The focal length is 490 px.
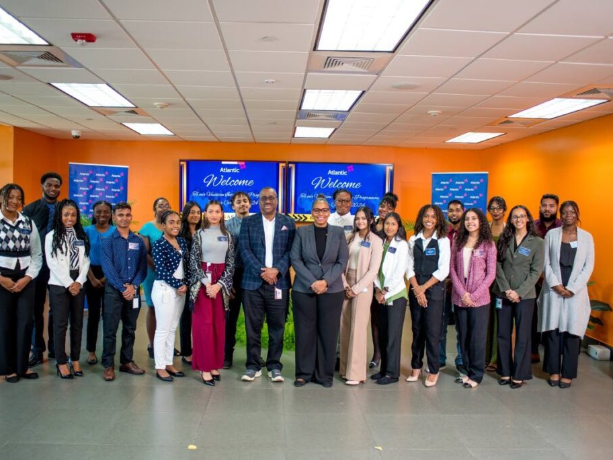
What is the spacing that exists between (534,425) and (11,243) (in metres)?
4.56

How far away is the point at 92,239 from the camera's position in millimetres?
4781

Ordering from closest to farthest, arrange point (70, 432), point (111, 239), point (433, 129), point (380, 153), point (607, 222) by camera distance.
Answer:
1. point (70, 432)
2. point (111, 239)
3. point (607, 222)
4. point (433, 129)
5. point (380, 153)

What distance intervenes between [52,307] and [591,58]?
17.2 feet

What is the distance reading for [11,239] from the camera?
417 cm

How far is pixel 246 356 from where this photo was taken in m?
5.22

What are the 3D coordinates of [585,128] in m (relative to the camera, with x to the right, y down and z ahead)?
(3.91, -1.43, 6.96)

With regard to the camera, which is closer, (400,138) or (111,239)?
(111,239)

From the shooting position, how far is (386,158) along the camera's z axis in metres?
10.4

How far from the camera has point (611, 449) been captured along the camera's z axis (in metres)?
3.48

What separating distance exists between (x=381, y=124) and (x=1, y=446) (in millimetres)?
6276

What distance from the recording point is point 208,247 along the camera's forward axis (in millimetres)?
4358

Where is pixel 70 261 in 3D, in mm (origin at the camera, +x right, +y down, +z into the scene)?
(-2127, 288, 4343)

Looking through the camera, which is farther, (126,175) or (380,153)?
(380,153)

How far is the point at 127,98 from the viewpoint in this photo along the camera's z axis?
6055 millimetres

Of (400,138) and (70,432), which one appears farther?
(400,138)

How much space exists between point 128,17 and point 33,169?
681 centimetres

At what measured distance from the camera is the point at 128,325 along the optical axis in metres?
4.53

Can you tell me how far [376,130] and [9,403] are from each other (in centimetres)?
646

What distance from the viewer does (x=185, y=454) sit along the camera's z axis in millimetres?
3134

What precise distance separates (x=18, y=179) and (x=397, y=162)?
286 inches

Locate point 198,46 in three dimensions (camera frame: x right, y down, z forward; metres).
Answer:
(-0.90, -1.53, 4.04)

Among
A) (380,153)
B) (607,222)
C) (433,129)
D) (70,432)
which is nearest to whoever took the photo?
(70,432)
